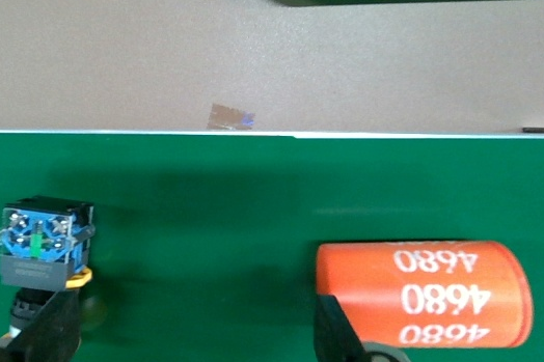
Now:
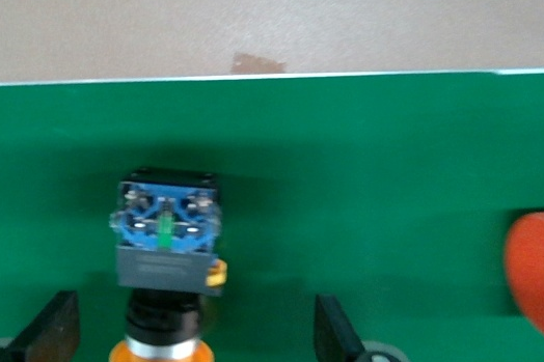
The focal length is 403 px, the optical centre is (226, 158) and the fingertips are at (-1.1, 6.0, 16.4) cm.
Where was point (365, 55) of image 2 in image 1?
[320, 109]
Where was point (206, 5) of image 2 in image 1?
[190, 66]
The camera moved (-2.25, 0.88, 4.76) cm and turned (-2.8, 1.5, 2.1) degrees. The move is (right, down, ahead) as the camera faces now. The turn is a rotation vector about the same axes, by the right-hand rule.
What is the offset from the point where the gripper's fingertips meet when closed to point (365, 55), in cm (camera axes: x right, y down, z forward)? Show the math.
Same point in image 1: (320, 109)
Lens distortion: small
Without the rotation = (320, 109) rotated by (2.8, -1.5, -2.1) degrees = (307, 86)
Disparity in x = 307 - 365 = -58 px
Pixels from centre = 307 - 226 = 81 px
Depth = (focal length * move right - pixels from centre * move ahead) / disparity = (403 * (-2.25) - 81 * 4.76) / (-58) = (-906.75 - 385.56) / (-58) = -1292.31 / (-58) = 22.3 cm
Right of the camera = (x - centre x) * depth / focal length = (365 - 226) * 22.3 / 403 = 7.7 cm
Down from the camera = (y - centre y) * depth / focal length = (55 - 158) * 22.3 / 403 = -5.7 cm
Offset = (right, down, depth) - fingertips = (7.7, -5.7, 22.3) - (-1.1, 6.0, 16.4) = (8.8, -11.7, 5.9) cm
Between the fingers? no
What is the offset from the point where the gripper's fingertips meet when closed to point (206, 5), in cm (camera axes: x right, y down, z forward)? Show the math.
Same point in image 1: (190, 66)
Lens distortion: small
Without the rotation = (190, 66) rotated by (2.8, -1.5, -2.1) degrees = (175, 46)
Disparity in y = 46 - 5 = 41 px
Pixels from centre = 46 - 158 = -112 px
Depth = (focal length * move down - pixels from centre * move ahead) / disparity = (403 * 0.88 - (-112) * 4.76) / 41 = (354.64 - (-533.12)) / 41 = 887.76 / 41 = 21.7 cm
Right of the camera = (x - centre x) * depth / focal length = (206 - 226) * 21.7 / 403 = -1.1 cm
Down from the camera = (y - centre y) * depth / focal length = (5 - 158) * 21.7 / 403 = -8.2 cm
Offset = (right, down, depth) - fingertips = (-1.1, -8.2, 21.7) - (-1.1, 6.0, 16.4) = (0.0, -14.2, 5.3) cm
Between the fingers? no
